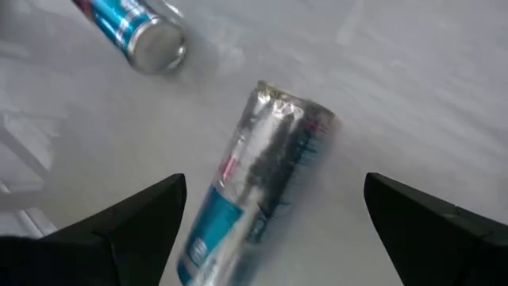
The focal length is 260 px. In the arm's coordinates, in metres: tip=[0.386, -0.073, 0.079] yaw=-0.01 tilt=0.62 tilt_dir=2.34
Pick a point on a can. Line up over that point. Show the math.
Can: at (282, 133)
Going straight down, the gripper lands at: (319, 176)
Error right in the picture ≈ -0.009 m
Error up in the picture ≈ 0.026 m
Picture right, in the arm's axes = (cos(yaw), sin(yaw)) = (cos(-0.01), sin(-0.01)) = (1.000, -0.010)
Picture up, in the arm's axes = (-sin(yaw), cos(yaw)) = (0.010, 1.000)
Move = error right × picture right + error up × picture up = -0.009 × (1.000, -0.010) + 0.026 × (0.010, 1.000) = (-0.009, 0.026) m
New position = tip + move = (0.386, -0.073) + (-0.009, 0.026) = (0.377, -0.047) m
Distance to move = √((-0.009)² + 0.026²) = 0.028 m
Already lined up (within 0.02 m)? 0.028 ≥ 0.02, so no
